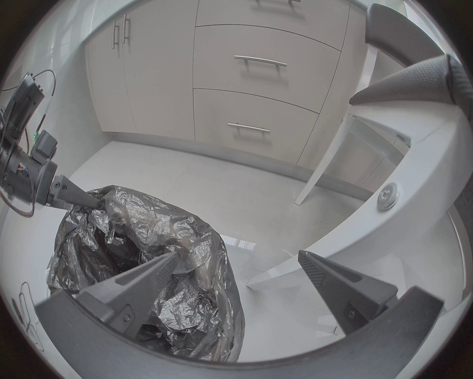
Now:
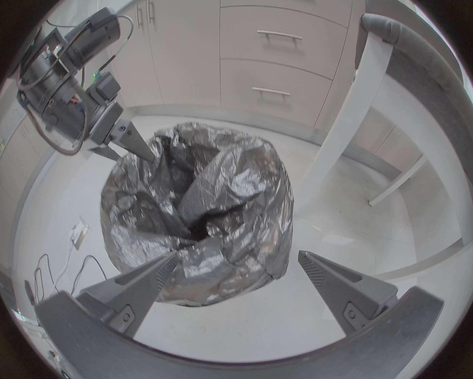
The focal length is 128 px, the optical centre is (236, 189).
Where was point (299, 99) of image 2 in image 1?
[280, 135]
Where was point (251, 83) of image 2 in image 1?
[227, 117]
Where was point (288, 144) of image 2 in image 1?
[268, 183]
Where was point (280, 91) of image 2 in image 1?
[259, 126]
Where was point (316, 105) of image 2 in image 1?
[299, 141]
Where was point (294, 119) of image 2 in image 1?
[274, 157]
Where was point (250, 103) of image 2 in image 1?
[226, 139]
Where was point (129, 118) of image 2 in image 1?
[106, 143]
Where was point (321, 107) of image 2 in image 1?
[305, 143]
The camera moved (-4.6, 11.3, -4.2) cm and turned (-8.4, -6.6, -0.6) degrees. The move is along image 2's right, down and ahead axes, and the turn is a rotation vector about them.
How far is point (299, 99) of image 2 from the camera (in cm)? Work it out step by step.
Match in image 1: (280, 135)
Lens distortion: too large to triangulate
Estimated depth ≈ 42.8 cm
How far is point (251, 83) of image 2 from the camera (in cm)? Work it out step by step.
Match in image 1: (227, 117)
Lens distortion: too large to triangulate
Estimated depth ≈ 43.7 cm
